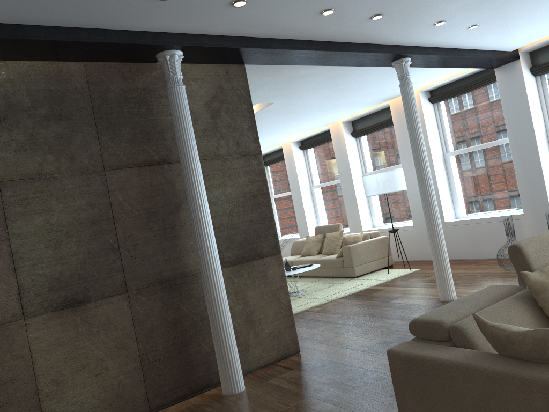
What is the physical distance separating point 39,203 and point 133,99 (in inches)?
45.4

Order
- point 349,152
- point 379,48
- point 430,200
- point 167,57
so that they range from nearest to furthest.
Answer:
point 167,57
point 379,48
point 430,200
point 349,152

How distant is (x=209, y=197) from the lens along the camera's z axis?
4.34 meters

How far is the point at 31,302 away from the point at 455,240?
6765mm

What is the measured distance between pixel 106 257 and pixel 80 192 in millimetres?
545

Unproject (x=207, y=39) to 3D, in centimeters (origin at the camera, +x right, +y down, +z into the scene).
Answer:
(-57, -141, 403)

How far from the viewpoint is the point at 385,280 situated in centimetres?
750

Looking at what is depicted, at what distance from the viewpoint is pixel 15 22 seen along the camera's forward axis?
3.20 meters

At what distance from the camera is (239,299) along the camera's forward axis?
4388 millimetres

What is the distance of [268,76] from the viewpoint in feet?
18.5

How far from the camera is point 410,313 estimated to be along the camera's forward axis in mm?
5365

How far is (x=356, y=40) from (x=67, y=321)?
12.4ft

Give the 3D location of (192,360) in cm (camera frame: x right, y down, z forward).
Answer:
(-70, 132, 407)

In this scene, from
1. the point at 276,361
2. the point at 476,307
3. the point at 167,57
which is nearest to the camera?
the point at 476,307

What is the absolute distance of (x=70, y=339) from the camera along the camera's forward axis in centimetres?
357

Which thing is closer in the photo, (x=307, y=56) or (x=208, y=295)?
(x=208, y=295)

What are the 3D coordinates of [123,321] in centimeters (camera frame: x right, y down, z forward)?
(-121, 92, 380)

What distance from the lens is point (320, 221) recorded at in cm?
1159

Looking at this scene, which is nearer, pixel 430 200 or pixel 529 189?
pixel 430 200

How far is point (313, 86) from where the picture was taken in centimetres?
651

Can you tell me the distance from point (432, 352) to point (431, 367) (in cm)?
8

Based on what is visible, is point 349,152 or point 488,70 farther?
point 349,152

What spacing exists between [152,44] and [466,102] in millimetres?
5984
